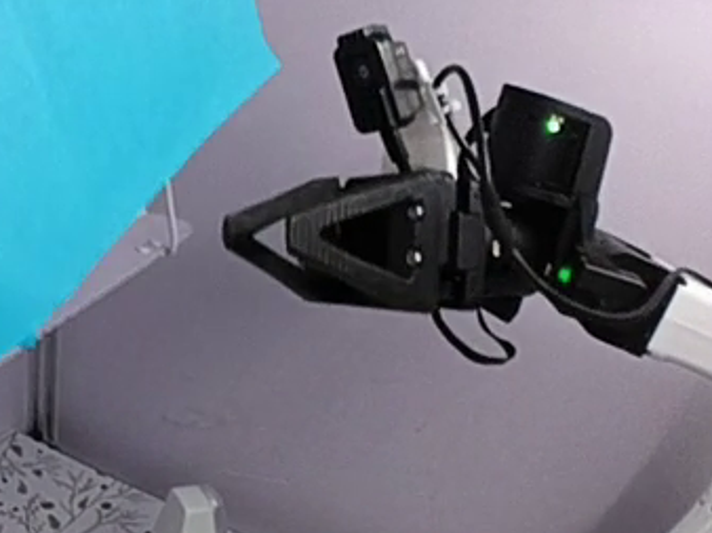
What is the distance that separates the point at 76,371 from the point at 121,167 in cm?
87.5

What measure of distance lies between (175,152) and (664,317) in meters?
0.329

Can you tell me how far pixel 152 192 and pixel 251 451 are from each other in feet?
2.480

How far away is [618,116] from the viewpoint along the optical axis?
0.669 metres

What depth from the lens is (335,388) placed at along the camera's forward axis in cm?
83.3

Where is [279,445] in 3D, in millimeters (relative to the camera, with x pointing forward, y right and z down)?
(875, -93, 224)

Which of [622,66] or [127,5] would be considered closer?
[127,5]

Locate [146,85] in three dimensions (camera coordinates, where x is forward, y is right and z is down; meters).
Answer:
(0.184, -0.056, -0.049)

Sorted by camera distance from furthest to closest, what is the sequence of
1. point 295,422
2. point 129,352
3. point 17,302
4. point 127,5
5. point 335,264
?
point 129,352 > point 295,422 > point 335,264 > point 127,5 > point 17,302

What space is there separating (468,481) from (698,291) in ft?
1.503

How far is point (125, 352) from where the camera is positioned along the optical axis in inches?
36.30

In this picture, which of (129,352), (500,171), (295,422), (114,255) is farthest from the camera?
(129,352)

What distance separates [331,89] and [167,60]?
0.577 meters

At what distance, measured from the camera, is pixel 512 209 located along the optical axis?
0.406 m

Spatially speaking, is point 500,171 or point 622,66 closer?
point 500,171

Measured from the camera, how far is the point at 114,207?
6.54 inches

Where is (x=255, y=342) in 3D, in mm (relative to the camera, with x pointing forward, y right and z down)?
(853, -119, 91)

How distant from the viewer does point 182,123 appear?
20.3cm

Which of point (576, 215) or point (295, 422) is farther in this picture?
point (295, 422)

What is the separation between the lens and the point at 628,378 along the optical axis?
0.726 m

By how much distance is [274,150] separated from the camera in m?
0.792

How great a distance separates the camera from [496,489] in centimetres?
79.6

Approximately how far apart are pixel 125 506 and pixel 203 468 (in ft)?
0.405
